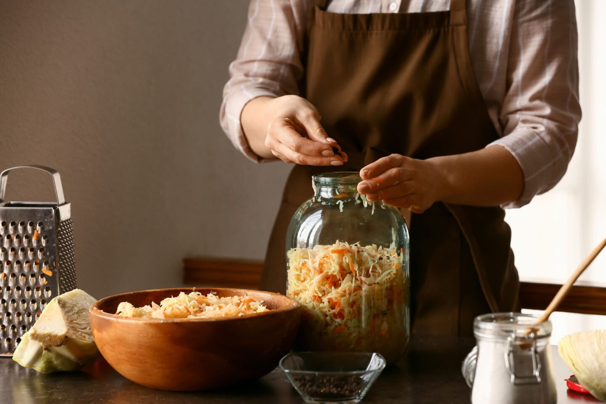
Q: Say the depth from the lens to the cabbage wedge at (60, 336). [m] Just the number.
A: 1.292
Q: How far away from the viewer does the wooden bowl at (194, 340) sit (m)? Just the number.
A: 1.181
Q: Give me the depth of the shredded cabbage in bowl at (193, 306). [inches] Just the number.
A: 50.1
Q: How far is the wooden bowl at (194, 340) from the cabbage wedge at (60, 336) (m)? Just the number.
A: 0.216
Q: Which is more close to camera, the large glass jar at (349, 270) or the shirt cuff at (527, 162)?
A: large glass jar
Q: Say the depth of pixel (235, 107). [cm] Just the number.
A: 178.8
